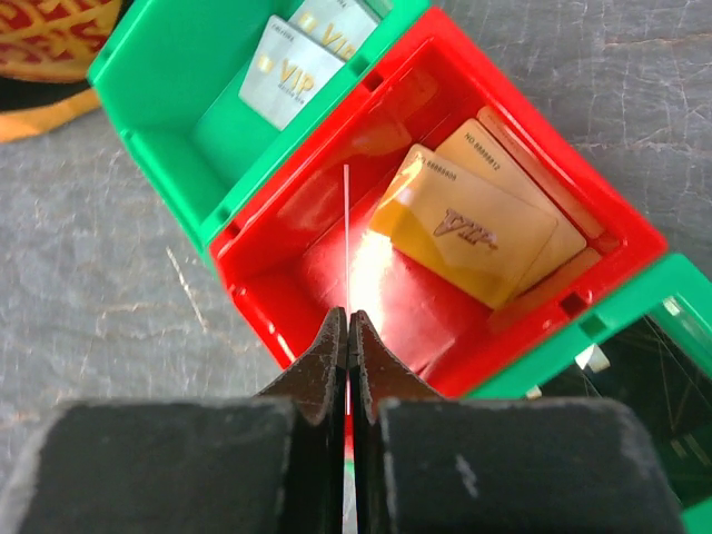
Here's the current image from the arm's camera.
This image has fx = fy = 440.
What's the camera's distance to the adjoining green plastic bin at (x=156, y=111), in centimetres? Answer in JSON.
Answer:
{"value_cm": 26.5}
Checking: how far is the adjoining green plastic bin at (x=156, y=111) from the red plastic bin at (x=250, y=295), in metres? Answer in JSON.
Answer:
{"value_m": 0.130}
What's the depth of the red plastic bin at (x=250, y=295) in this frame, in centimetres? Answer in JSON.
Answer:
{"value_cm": 24.0}
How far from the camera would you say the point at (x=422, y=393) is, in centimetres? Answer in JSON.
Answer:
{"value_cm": 8.1}
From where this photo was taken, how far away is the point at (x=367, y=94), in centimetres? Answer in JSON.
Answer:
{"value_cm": 17.2}
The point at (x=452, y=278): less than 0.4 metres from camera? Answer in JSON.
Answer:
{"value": true}
